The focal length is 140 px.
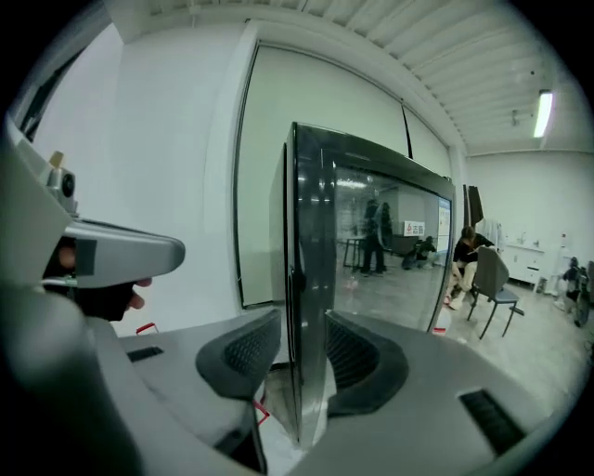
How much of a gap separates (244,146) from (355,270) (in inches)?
36.61

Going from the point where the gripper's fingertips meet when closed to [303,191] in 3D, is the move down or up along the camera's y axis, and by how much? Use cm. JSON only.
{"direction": "up", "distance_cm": 9.8}

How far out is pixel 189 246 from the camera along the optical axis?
56.8 centimetres

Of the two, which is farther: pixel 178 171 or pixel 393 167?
pixel 178 171

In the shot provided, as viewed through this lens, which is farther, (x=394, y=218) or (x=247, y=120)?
(x=247, y=120)

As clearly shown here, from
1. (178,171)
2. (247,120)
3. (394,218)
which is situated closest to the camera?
(394,218)

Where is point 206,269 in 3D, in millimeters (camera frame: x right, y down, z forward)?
(-451, 146, 598)

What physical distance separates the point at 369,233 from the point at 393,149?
1731 mm

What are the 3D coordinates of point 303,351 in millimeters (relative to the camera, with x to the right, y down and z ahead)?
(4, 137, 144)

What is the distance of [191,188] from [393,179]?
2.488 ft

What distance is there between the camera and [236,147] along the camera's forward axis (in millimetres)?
687

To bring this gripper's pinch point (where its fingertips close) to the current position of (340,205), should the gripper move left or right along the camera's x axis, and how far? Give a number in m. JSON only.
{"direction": "right", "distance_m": 0.048}

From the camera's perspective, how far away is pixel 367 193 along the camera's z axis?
146mm

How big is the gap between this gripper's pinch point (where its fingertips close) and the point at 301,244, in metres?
0.05

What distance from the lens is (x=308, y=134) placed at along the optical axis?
120 mm

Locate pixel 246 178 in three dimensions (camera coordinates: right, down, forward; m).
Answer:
(-0.316, -0.360, 0.763)

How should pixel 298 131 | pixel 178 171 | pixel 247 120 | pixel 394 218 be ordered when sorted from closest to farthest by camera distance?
1. pixel 298 131
2. pixel 394 218
3. pixel 178 171
4. pixel 247 120

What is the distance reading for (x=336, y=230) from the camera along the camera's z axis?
138 mm

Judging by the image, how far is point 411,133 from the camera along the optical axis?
130.2 centimetres

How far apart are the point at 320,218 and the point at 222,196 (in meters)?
0.62

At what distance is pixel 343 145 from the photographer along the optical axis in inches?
5.14

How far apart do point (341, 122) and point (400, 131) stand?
970 mm

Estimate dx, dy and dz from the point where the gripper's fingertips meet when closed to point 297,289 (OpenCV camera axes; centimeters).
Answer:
(0.5, -0.3, 2.7)

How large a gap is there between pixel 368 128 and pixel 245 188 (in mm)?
1273

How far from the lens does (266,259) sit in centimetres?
83.3

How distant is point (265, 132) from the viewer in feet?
2.53

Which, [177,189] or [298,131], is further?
[177,189]
